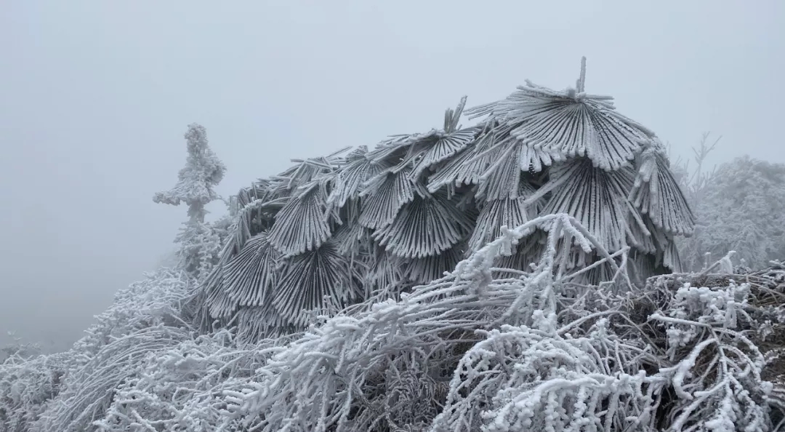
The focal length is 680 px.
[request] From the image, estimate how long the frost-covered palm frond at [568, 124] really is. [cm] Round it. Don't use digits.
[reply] one hundred two centimetres
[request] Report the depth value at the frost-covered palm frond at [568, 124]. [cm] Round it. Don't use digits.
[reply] three hundred seventy-one centimetres
